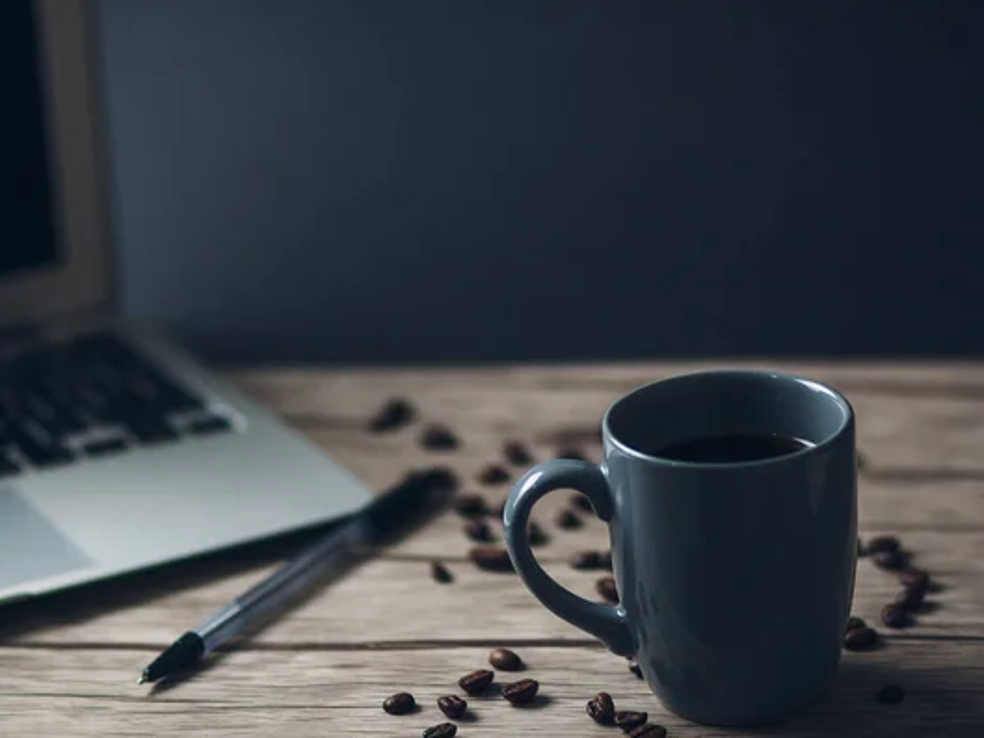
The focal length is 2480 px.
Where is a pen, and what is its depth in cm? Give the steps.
Location: (311, 566)
Endpoints: (140, 681), (452, 476)
Apparent span = sqrt((452 - 140)^2 + (681 - 476)^2) = 373 px
True span: about 13.5 cm
Depth = focal length * true span / apparent span = 2480 * 13.5 / 373 = 89.8 cm
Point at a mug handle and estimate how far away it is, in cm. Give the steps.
Location: (534, 571)
Endpoints: (538, 465), (612, 651)
Apparent span = sqrt((612 - 538)^2 + (651 - 465)^2) = 200 px
True span: about 6.2 cm
Depth = focal length * true span / apparent span = 2480 * 6.2 / 200 = 76.9 cm
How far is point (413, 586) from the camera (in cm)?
88.5
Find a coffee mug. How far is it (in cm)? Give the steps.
Location: (717, 541)
Endpoints: (702, 374), (735, 724)
Apparent span = sqrt((735 - 702)^2 + (724 - 374)^2) = 352 px
True span: about 10.7 cm
Depth = focal length * true span / apparent span = 2480 * 10.7 / 352 = 75.4 cm
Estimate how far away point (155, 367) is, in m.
1.028
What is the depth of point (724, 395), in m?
0.790
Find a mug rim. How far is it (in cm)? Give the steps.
Location: (741, 376)
Endpoints: (601, 424), (854, 413)
Apparent span = sqrt((854 - 601)^2 + (424 - 413)^2) = 253 px
True span: about 7.7 cm
Depth = focal length * true span / apparent span = 2480 * 7.7 / 253 = 75.5 cm
